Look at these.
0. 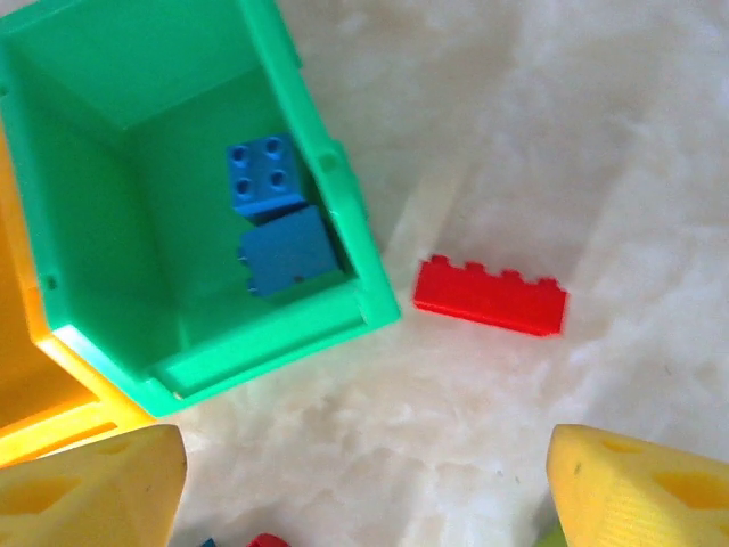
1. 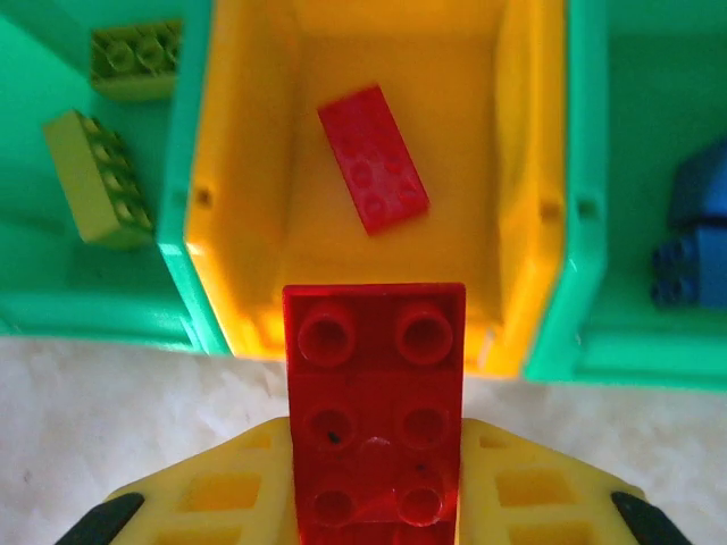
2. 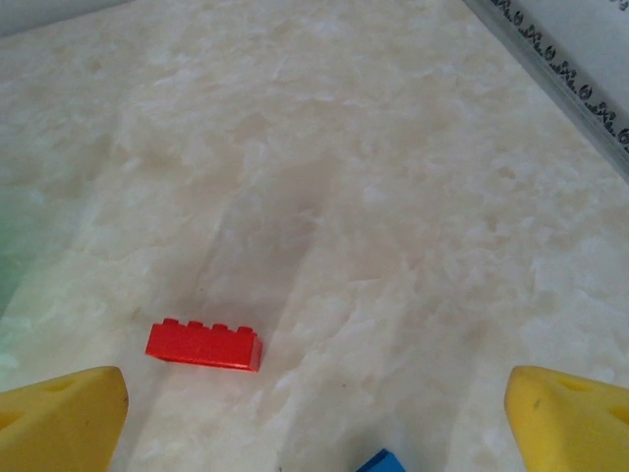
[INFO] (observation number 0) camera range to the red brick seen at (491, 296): 7.5 inches
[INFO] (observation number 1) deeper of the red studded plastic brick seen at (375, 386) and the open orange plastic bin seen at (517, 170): The open orange plastic bin
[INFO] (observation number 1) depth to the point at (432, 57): 8.9 inches
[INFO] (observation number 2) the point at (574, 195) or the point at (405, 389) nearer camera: The point at (405, 389)
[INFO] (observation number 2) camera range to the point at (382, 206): 11.8 inches
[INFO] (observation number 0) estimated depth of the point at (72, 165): 7.9 inches
